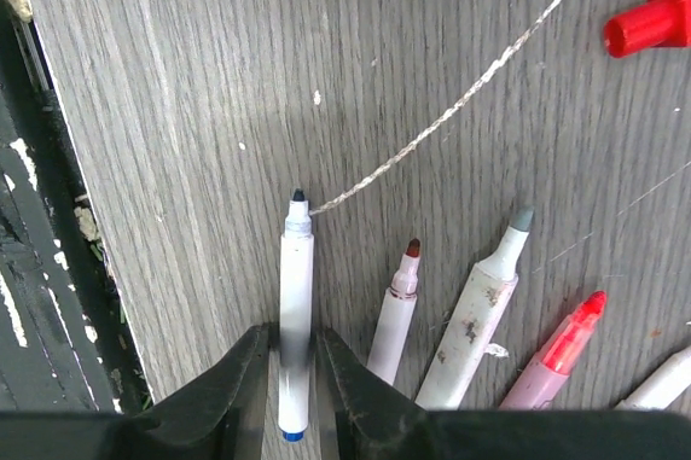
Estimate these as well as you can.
**What's the spacing between the jaw tips and the white pen at (493, 280)? No need to be exact.**
From the end effector fingertips to the white pen at (493, 280) it is 62 mm.

**How far does the red cap at (660, 22) sit from the gripper fingertips? No need to be exact.**
The red cap at (660, 22) lies roughly 118 mm from the fingertips.

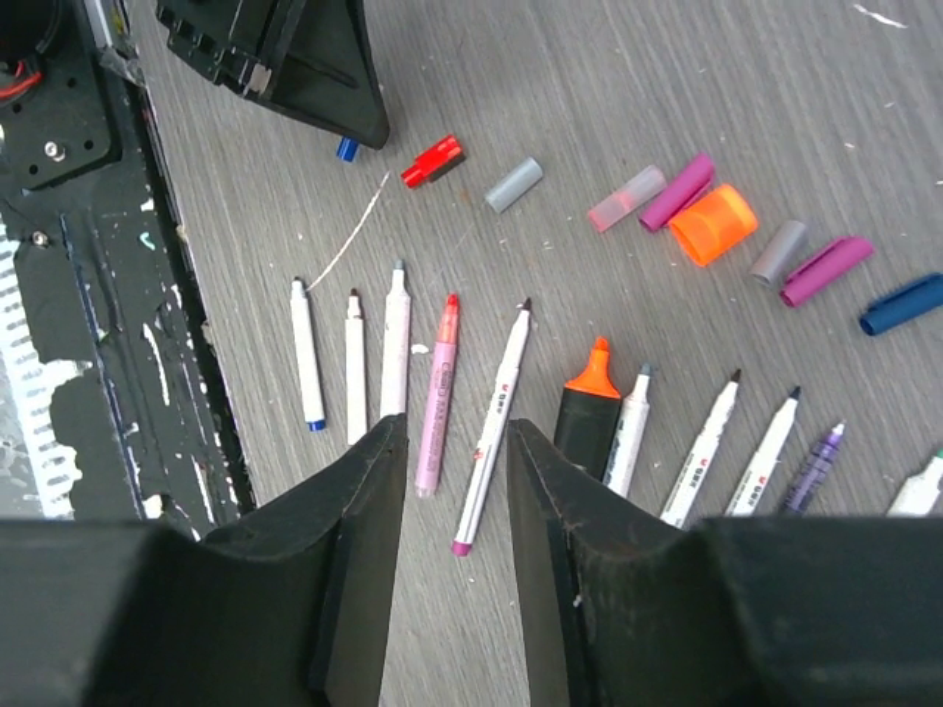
**What's the spacing between the jaw tips and the white pen at (506, 382)? No need to be exact.**
From the end effector fingertips to the white pen at (506, 382) it is 143 mm.

**How far does the grey cap at (790, 239) sit from the gripper fingertips? No need to be exact.**
The grey cap at (790, 239) lies roughly 207 mm from the fingertips.

